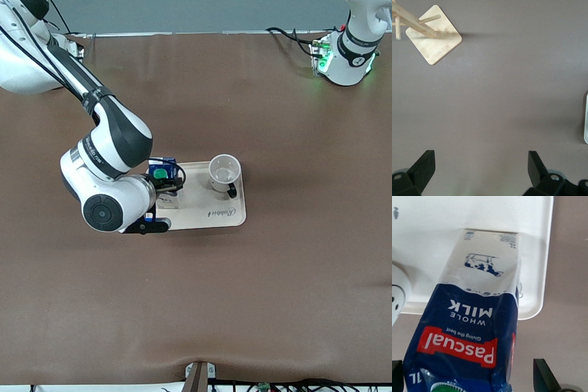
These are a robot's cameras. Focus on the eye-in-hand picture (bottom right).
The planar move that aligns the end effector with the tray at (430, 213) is 5 cm to the left and 13 cm up.
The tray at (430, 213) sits 28 cm from the camera.
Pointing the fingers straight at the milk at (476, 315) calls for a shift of 1 cm to the right and 3 cm up.
